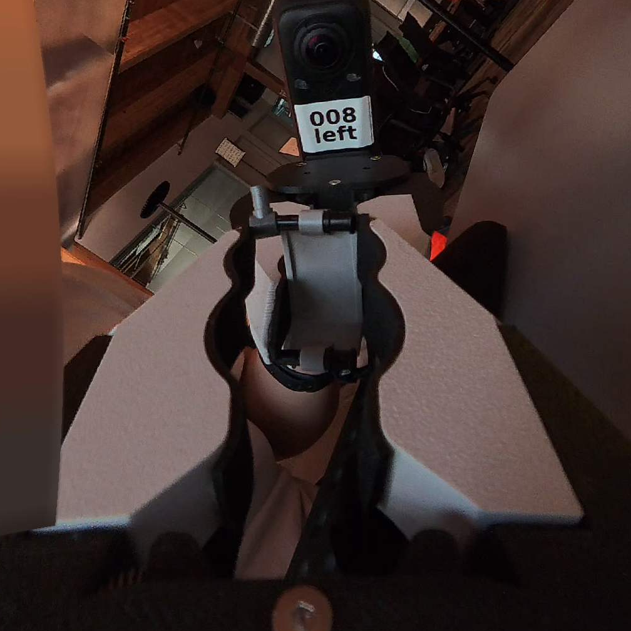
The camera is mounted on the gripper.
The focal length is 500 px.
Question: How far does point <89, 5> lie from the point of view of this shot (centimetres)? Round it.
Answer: 303cm

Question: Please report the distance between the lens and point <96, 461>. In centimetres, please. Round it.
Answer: 7cm

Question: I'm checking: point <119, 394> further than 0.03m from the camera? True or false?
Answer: true

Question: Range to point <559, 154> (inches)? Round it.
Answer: 11in

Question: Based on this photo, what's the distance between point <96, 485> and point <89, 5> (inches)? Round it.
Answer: 152in

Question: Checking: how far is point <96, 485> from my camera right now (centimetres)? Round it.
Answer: 7cm

